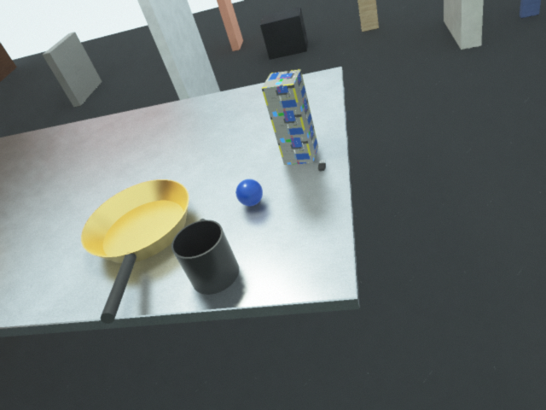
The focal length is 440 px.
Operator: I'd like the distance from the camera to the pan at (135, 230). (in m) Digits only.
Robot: 0.950
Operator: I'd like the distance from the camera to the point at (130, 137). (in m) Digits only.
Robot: 1.329
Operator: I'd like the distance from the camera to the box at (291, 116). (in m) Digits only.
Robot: 0.908
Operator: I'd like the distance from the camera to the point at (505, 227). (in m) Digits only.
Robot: 1.538
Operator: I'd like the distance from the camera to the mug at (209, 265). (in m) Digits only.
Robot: 0.714
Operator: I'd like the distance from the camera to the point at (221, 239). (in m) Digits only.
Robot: 0.718
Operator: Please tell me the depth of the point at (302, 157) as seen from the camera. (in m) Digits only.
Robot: 0.972
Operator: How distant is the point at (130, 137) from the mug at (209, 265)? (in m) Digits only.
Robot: 0.761
